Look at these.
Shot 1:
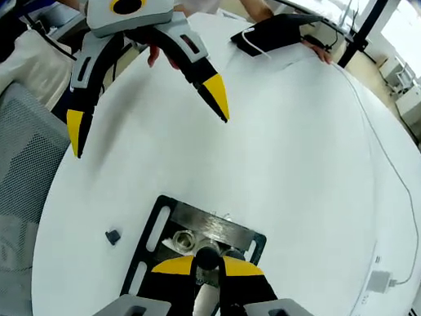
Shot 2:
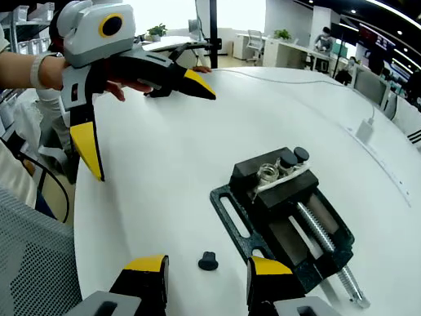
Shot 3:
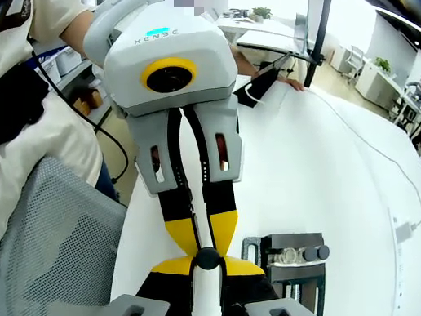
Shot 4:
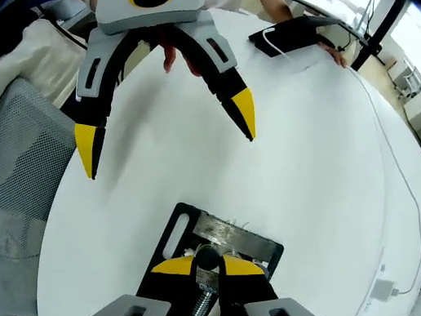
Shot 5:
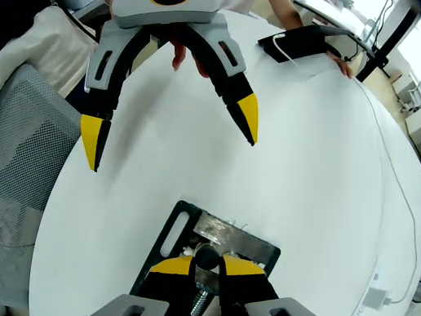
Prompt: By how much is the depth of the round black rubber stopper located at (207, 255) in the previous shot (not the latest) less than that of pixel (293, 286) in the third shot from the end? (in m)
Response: 0.04 metres.

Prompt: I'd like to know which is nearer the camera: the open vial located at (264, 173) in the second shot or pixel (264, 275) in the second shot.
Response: Pixel (264, 275) in the second shot.

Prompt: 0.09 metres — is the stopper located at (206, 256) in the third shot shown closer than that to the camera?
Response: No.

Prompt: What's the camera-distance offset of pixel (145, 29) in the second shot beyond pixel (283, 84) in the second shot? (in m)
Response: 2.05 metres.

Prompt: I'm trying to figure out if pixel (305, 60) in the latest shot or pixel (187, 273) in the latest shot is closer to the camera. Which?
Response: Pixel (187, 273) in the latest shot.

